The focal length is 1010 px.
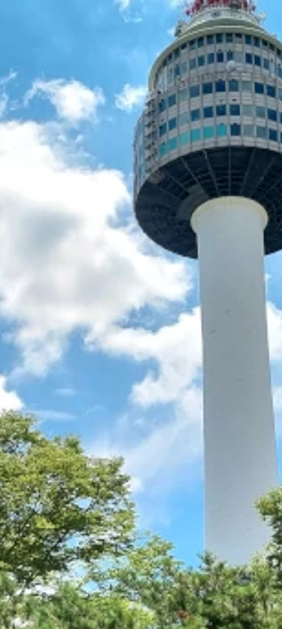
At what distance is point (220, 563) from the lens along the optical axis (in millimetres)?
12494

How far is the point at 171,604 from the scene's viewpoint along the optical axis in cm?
1185

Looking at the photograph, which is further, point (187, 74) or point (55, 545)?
point (187, 74)

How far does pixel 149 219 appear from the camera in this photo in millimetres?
61789

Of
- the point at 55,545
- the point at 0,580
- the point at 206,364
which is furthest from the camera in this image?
the point at 206,364

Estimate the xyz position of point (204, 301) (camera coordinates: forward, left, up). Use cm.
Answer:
(5466, -340, 65)

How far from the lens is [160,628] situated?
1165 cm

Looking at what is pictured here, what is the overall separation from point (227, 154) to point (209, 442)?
15.8m

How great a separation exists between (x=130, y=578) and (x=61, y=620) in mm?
1019

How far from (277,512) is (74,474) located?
179 inches

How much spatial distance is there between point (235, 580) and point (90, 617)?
2239mm

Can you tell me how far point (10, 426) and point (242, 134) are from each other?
3539 cm

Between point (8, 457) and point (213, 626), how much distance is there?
1044cm

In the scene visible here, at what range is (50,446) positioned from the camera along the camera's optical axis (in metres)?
22.9

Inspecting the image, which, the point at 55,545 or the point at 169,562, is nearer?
the point at 169,562

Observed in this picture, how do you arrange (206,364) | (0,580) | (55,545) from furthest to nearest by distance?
(206,364), (55,545), (0,580)

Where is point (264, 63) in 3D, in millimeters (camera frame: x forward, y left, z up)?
(59446, -7118, 14411)

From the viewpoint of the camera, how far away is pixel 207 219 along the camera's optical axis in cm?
5704

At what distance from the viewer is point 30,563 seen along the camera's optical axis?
20.8 meters

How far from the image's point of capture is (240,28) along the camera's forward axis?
59376 millimetres

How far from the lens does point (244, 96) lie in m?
57.0

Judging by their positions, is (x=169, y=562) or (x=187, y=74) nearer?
(x=169, y=562)

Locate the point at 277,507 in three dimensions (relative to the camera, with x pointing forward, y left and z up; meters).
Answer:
(20.82, -2.83, -4.00)
